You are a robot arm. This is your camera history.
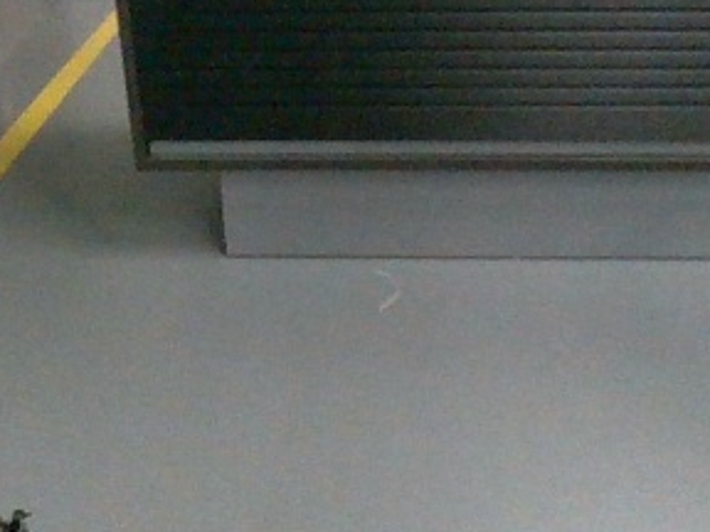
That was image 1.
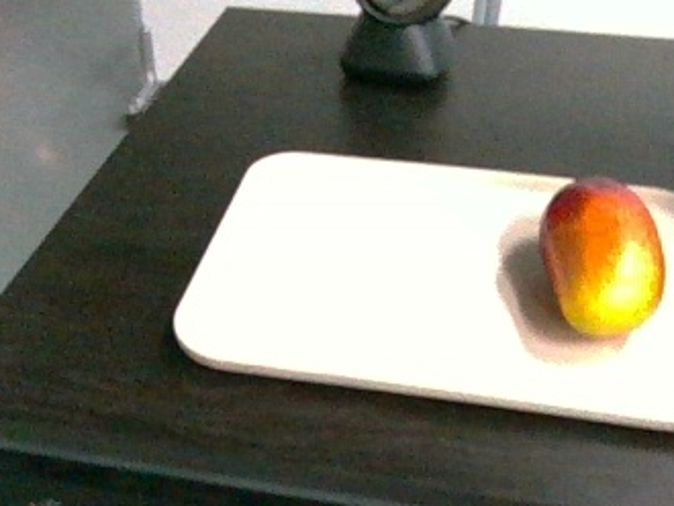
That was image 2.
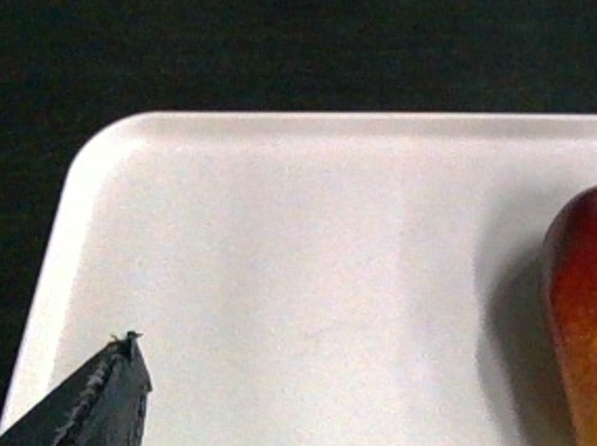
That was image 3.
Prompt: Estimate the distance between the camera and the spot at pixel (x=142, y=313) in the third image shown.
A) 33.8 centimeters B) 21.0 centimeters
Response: A

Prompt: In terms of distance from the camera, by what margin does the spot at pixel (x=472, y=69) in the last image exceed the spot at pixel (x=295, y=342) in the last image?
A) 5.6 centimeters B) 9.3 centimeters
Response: A

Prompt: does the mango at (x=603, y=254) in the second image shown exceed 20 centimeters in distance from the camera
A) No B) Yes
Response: B

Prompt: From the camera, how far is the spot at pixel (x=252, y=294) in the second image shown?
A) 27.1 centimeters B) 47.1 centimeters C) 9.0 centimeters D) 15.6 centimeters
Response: B

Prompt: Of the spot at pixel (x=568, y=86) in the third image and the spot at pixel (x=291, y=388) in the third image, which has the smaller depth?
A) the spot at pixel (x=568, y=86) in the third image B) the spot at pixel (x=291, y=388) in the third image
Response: B

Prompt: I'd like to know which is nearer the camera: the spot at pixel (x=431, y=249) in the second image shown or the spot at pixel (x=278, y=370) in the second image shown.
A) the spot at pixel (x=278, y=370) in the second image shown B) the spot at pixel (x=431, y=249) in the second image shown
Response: A

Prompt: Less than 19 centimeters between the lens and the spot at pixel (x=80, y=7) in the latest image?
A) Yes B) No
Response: B

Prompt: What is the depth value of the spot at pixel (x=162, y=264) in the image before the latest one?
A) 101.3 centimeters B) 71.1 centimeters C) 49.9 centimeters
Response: C

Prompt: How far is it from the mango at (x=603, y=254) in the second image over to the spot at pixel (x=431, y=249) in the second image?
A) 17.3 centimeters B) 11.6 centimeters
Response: B

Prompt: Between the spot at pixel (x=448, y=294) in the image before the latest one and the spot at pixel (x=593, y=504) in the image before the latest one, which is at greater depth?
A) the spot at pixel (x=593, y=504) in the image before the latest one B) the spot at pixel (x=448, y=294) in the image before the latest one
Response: B

